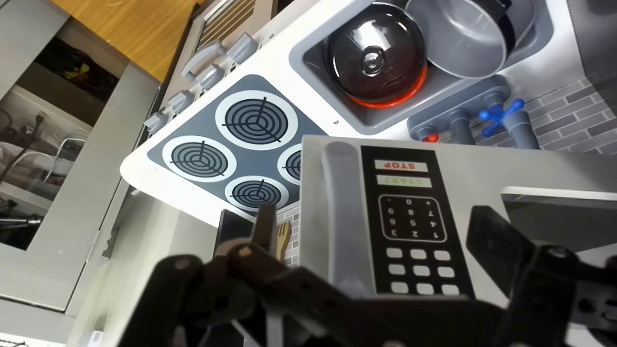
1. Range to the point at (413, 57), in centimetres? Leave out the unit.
44.7
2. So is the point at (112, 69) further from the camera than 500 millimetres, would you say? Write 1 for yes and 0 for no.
1
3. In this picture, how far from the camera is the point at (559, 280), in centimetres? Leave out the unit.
9.5
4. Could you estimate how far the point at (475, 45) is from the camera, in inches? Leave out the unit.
18.1
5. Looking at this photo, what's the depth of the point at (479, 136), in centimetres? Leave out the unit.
48.2
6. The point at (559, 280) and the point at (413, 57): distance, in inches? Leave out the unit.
15.7
